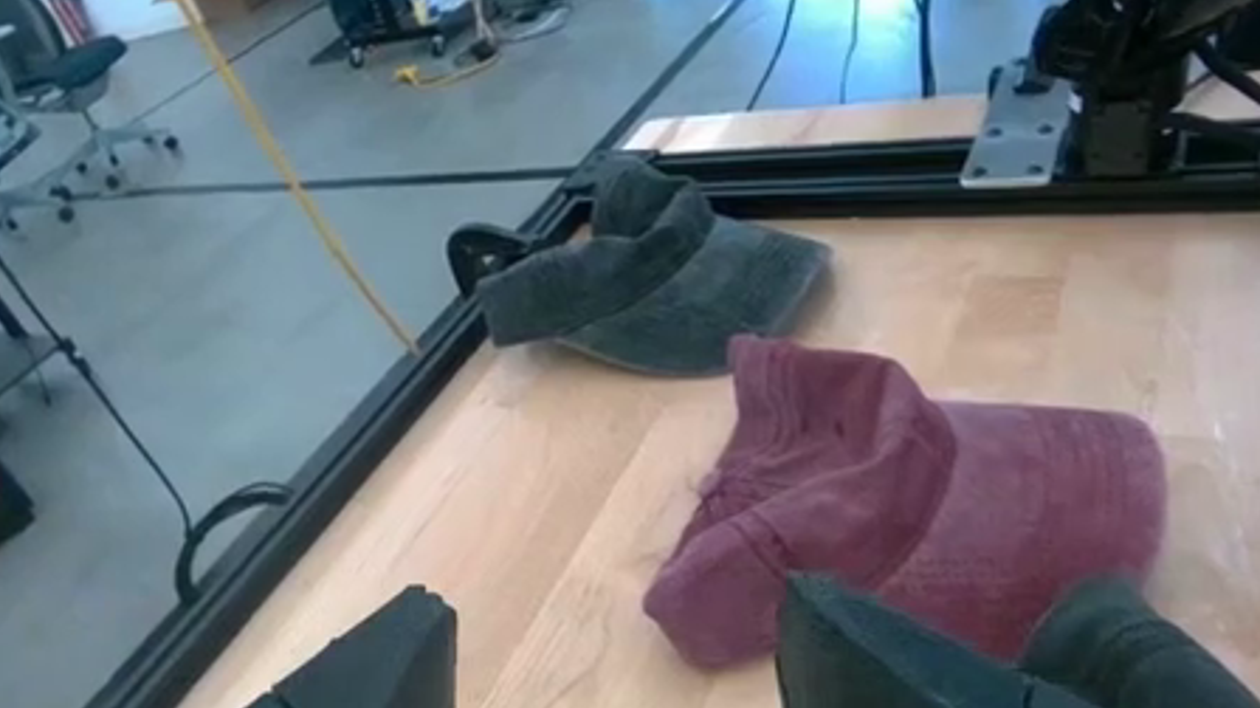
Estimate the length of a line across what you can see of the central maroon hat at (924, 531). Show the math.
Actual size ≈ 18.0 cm
Opposite edges: (702, 497), (1148, 566)
Size in pixels = √((1148 - 702)² + (566 - 497)²) = 451 px
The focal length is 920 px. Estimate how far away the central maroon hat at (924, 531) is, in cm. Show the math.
Depth = focal length · actual size / size in pixels = 920 · 18.0 / 451 = 36.7 cm
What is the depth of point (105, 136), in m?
4.55
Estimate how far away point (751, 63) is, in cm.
325.4
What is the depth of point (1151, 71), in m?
0.50
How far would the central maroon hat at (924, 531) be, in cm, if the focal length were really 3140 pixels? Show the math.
Depth = focal length · actual size / size in pixels = 3140 · 18.0 / 451 = 125.3 cm
